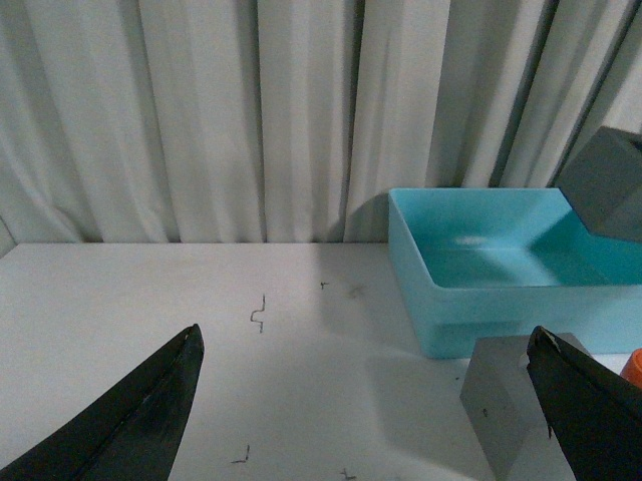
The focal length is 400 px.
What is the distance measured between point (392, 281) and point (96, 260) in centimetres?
43.7

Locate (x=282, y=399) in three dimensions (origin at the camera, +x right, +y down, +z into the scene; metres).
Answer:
(-0.038, 0.151, 0.393)

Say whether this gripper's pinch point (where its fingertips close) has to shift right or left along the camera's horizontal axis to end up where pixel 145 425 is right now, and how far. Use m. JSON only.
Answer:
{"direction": "left", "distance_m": 0.041}

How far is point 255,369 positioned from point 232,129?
0.306 meters

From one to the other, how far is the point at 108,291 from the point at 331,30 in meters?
0.436

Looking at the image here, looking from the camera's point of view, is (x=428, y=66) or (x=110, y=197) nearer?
(x=428, y=66)

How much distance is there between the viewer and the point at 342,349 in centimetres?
45.0

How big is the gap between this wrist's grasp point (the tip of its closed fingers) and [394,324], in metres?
0.397

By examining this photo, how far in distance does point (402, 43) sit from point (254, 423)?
1.441ft

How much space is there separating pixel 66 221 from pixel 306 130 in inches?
15.79

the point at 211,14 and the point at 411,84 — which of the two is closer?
the point at 211,14

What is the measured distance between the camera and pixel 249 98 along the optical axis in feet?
1.674

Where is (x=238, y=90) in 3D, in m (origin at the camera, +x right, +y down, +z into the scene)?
(-0.103, -0.196, 0.502)

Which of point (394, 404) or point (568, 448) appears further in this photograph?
point (394, 404)

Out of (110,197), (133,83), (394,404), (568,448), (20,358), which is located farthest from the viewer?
(110,197)

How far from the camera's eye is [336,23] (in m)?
0.460

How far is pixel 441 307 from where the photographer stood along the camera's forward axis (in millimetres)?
385

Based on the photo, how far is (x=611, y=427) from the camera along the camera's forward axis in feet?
0.244

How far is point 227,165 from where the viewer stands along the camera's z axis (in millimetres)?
557

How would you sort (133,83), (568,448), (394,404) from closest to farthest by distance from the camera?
(568,448)
(394,404)
(133,83)

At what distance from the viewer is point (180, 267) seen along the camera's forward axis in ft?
1.906

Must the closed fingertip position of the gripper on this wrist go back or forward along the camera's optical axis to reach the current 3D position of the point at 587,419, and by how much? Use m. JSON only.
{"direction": "back", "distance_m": 0.022}

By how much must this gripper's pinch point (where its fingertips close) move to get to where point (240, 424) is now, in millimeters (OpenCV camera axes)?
(-83, 144, 267)

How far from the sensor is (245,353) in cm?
44.4

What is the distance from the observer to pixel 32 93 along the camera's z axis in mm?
504

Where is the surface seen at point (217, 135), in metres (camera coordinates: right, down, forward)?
(-0.137, -0.147, 0.530)

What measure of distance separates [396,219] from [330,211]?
0.117 m
